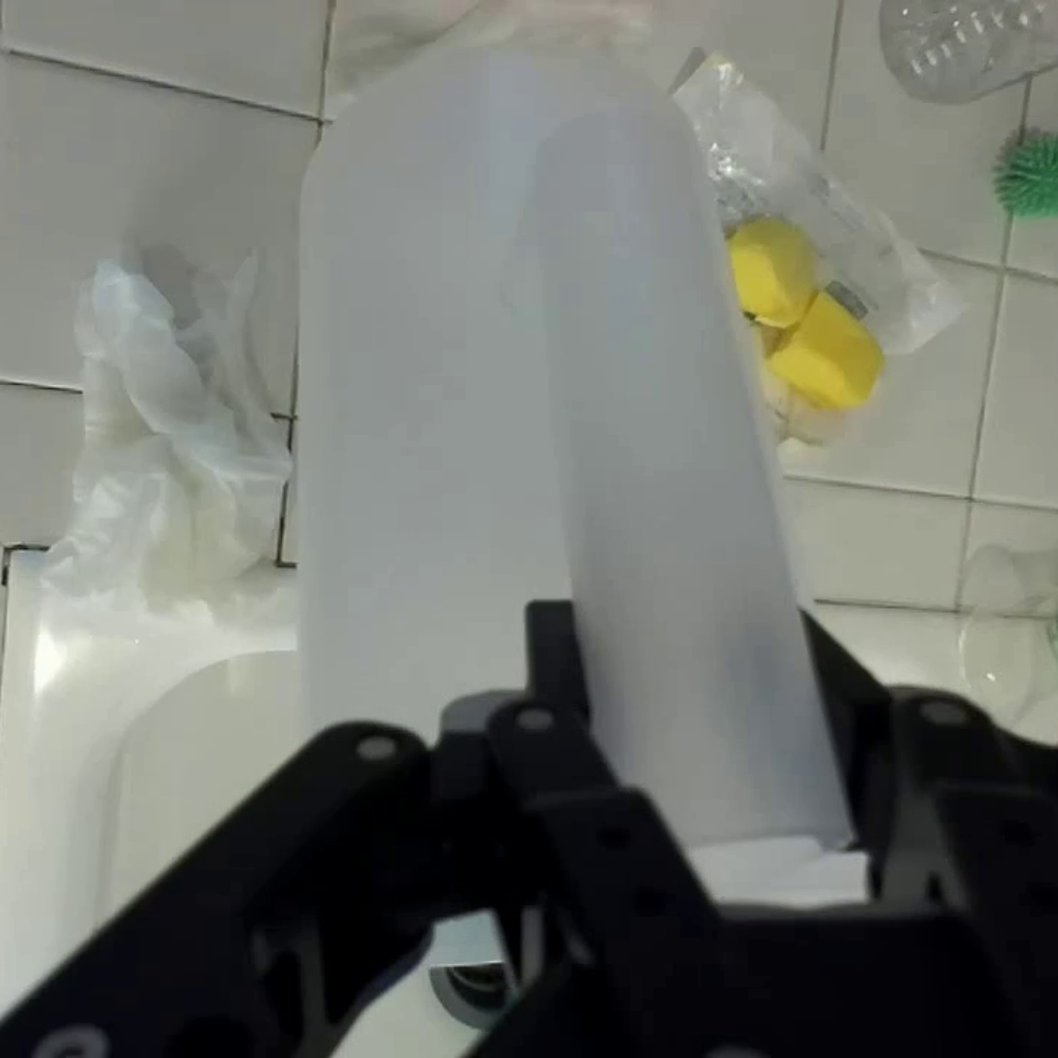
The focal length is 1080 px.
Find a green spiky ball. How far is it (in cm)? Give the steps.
Location: (1044, 166)
Edges: (1045, 132), (1045, 216)
Apparent span = 216 - 132 = 84 px
True span ≈ 3.8 cm
Depth = focal length × true span / apparent span = 1080 × 3.8 / 84 = 48.9 cm
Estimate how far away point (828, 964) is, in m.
0.089
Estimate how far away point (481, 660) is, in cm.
17.3
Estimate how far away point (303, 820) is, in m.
0.106
